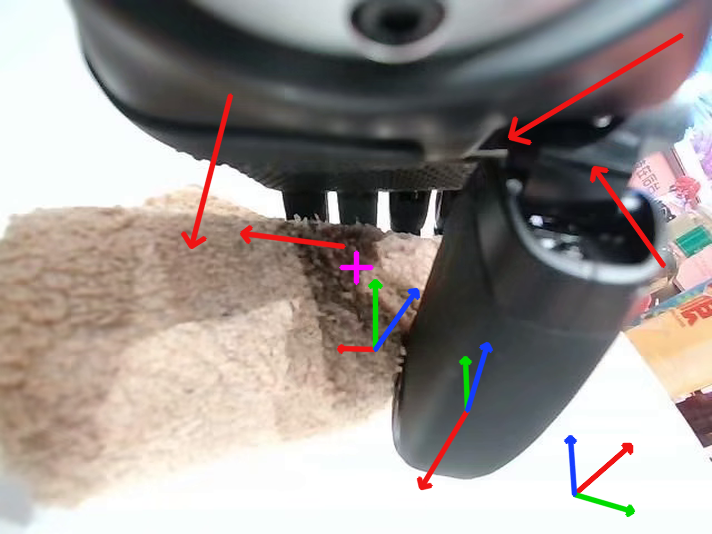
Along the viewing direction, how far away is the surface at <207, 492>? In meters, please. about 0.095 m
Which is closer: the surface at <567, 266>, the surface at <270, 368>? the surface at <567, 266>
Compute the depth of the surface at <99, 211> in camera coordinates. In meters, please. about 0.090 m
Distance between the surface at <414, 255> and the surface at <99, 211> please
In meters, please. about 0.091 m
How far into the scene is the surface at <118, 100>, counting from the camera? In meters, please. about 0.059 m
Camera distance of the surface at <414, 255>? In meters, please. about 0.114 m
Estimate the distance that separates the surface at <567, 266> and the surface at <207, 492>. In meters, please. about 0.109 m
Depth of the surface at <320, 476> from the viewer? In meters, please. about 0.113 m
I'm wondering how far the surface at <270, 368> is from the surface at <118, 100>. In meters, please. about 0.067 m
